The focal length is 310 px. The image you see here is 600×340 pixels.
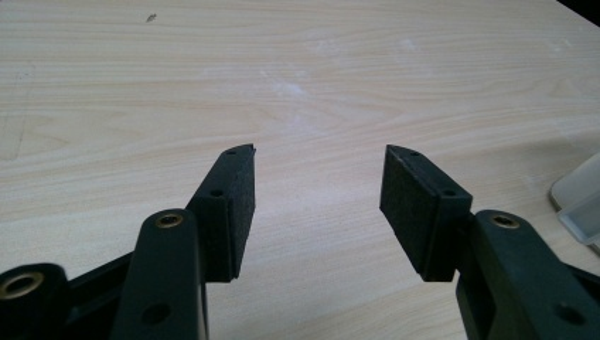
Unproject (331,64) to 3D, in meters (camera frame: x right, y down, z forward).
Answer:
(0.030, -0.099, 0.286)

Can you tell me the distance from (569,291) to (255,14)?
0.331m

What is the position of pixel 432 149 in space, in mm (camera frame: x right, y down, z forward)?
(104, -16, 241)

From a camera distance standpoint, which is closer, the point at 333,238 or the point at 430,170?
the point at 430,170

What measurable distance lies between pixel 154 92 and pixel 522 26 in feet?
1.672

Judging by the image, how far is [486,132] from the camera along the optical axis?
10.59 inches

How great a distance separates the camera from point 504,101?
12.09 inches

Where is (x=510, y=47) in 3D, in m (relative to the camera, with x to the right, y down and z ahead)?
(0.270, -0.158, 0.392)

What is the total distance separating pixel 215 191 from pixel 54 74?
0.697 feet

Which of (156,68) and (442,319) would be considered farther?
(156,68)

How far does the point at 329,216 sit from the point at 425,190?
108 millimetres

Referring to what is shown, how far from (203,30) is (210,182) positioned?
9.63 inches

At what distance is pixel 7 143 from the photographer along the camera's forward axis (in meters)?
0.174

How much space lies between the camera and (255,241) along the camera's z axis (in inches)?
6.58

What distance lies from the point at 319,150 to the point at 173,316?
0.175 metres

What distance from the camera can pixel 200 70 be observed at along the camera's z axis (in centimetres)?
24.5

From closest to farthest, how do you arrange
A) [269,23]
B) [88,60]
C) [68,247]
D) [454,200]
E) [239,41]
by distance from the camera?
[454,200], [68,247], [88,60], [239,41], [269,23]

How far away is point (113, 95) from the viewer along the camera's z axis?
8.31 inches

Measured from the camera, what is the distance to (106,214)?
0.525ft

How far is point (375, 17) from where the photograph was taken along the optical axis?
1.203ft

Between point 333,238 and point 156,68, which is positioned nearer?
point 333,238

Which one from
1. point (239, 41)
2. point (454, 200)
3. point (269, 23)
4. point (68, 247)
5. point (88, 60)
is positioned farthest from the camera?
point (269, 23)

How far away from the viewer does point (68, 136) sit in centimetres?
18.4
